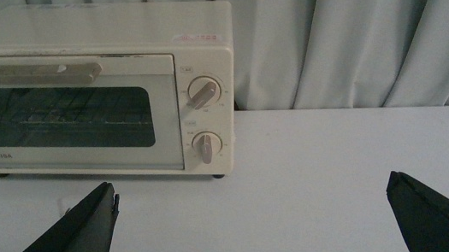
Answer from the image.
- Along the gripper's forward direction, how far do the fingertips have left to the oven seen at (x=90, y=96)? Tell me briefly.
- Roughly 28 centimeters ahead of the tips.
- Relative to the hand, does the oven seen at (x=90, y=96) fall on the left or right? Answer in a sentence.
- Pretty sure it's left.
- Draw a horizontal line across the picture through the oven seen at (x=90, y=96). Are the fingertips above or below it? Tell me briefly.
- The fingertips appear below the oven seen at (x=90, y=96) in the picture.
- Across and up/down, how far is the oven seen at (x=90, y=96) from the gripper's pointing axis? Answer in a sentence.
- Go 15 centimeters left and 12 centimeters down.
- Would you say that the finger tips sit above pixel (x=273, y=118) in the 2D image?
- No.
